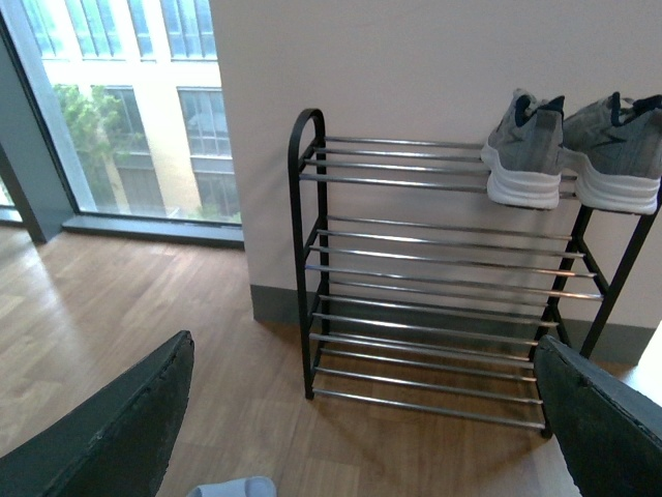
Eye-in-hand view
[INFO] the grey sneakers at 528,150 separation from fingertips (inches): 17.6
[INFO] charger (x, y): not in frame
